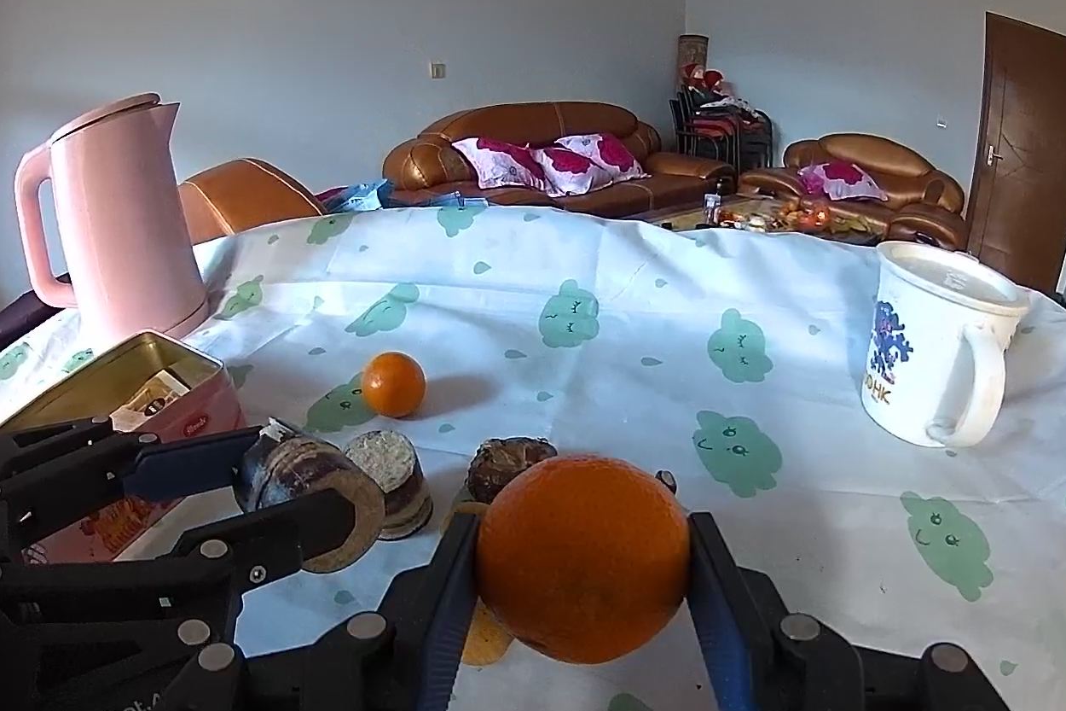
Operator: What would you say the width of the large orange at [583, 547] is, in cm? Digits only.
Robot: 4
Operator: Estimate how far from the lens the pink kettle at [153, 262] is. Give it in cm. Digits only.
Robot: 34
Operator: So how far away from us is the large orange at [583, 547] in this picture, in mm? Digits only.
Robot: 96
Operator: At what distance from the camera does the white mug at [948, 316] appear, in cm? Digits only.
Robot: 21
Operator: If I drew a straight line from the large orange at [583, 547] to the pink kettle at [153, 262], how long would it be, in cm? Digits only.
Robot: 46
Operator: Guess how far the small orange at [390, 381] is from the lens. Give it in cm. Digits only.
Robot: 26
